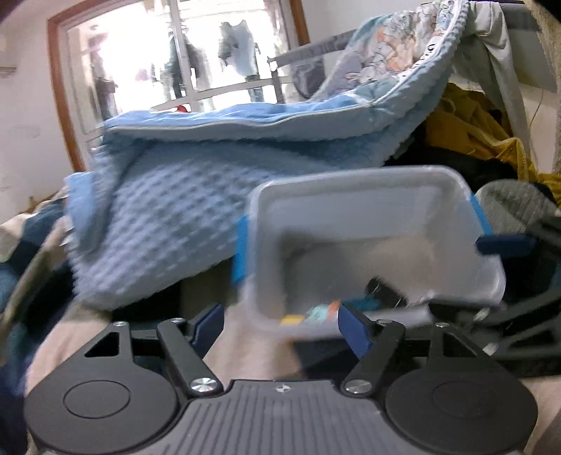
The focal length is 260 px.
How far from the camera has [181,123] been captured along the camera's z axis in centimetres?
32.6

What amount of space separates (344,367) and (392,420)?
27.0cm

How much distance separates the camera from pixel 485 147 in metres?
0.382

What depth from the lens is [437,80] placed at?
0.365 m

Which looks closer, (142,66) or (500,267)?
(500,267)

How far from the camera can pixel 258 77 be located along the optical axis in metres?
2.424

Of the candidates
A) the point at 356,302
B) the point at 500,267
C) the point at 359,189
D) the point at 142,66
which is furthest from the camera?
the point at 142,66

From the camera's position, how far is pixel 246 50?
2.144 meters

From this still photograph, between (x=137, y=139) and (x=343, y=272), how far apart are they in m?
0.386

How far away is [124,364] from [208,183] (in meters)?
0.309

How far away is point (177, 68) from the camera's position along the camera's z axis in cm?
189.3

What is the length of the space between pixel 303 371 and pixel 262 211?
20.3cm

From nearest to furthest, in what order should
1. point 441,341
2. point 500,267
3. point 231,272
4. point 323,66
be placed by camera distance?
point 441,341 < point 500,267 < point 231,272 < point 323,66

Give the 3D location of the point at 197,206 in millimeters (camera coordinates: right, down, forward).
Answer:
(-111, -56, 333)

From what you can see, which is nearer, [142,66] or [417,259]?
[417,259]

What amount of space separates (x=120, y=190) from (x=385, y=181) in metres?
0.362

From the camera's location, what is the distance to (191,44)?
184.9cm

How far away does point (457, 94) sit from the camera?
0.411 metres

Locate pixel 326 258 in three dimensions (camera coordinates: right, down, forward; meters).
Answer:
(0.071, 0.015, 0.401)

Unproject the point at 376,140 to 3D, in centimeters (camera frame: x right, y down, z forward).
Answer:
(17.1, -19.2, 41.6)

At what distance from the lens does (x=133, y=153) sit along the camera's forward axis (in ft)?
1.152

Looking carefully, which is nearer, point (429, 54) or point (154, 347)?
point (154, 347)

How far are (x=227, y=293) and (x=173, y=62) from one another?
99.56 inches
